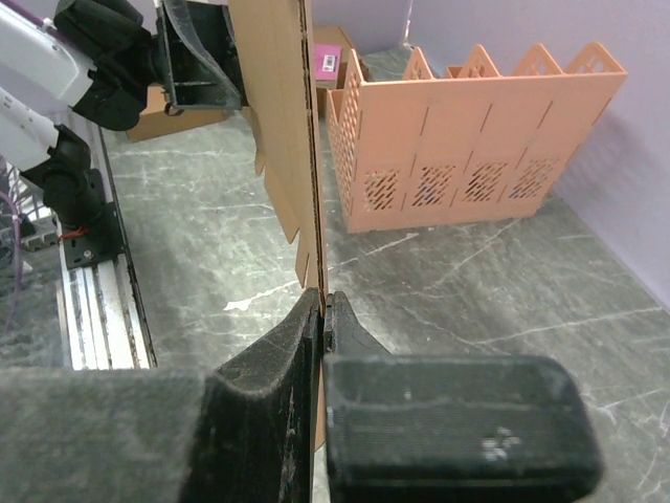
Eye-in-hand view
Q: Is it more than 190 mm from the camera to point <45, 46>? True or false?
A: True.
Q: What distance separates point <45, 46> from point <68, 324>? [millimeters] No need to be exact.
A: 350
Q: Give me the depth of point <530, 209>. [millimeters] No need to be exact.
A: 692
